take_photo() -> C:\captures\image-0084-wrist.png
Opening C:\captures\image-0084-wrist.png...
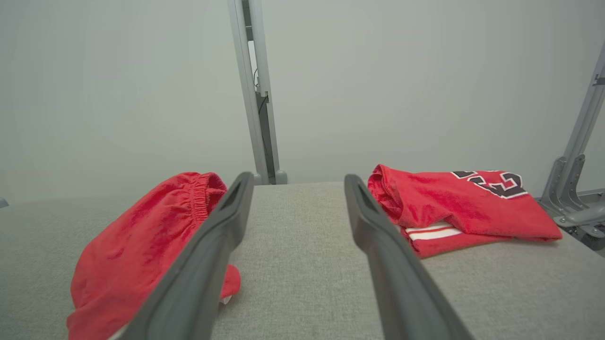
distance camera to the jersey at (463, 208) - 28cm
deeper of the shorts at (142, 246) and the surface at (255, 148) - the surface at (255, 148)
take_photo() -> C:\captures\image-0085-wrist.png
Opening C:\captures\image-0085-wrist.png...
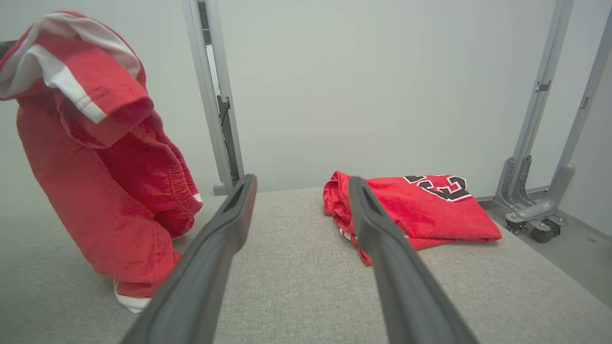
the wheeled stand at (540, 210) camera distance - 74cm
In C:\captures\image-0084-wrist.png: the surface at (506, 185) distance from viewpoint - 30cm
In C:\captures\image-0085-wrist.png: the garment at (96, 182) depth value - 20cm
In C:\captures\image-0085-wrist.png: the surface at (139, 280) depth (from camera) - 21cm
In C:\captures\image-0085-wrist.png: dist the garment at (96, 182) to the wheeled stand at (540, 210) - 111cm
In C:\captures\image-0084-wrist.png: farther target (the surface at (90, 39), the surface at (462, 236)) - the surface at (90, 39)
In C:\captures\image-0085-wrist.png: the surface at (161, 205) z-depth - 24cm
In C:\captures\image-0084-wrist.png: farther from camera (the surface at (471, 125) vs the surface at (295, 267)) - the surface at (471, 125)
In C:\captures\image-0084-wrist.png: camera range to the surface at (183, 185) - 27cm
